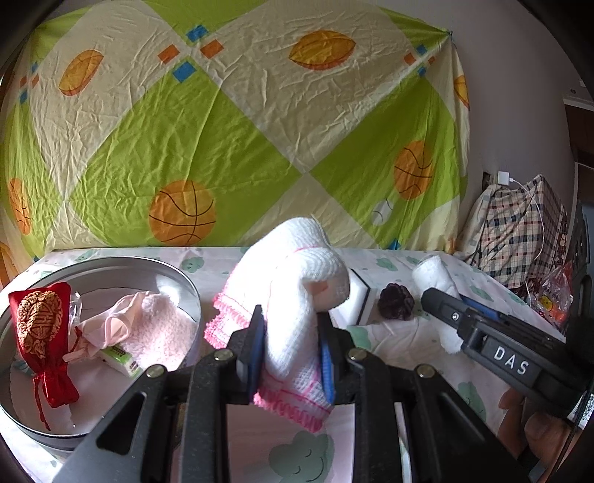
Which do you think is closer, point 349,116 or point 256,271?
point 256,271

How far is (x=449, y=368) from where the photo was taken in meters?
0.191

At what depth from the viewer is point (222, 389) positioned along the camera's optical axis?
0.062 meters

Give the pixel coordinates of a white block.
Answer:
(360, 301)

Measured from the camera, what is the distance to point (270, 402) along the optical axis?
86 millimetres

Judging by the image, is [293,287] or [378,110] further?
[378,110]

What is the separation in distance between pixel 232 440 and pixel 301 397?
10.1cm

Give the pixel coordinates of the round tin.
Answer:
[193,294]

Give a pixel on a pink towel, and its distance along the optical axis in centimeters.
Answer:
[156,327], 15.8 centimeters

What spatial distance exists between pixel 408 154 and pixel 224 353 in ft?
1.923

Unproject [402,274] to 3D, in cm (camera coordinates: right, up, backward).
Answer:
(23.0, -4.2, -42.5)

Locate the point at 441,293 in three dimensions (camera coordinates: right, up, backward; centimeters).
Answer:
(10.9, -2.9, -13.6)

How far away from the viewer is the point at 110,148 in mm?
314

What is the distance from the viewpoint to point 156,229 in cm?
41.8

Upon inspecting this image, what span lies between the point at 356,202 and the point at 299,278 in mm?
458

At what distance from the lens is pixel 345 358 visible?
0.076 m

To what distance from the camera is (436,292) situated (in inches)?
5.51

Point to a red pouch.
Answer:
[39,334]

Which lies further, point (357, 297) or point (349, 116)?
point (349, 116)

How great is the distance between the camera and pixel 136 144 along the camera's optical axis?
32.9 cm

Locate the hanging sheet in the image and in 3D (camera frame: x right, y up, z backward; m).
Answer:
[223, 123], at (-0.125, 0.244, -0.359)

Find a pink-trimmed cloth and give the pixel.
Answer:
(293,282)

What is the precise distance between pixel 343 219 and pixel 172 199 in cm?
37.9
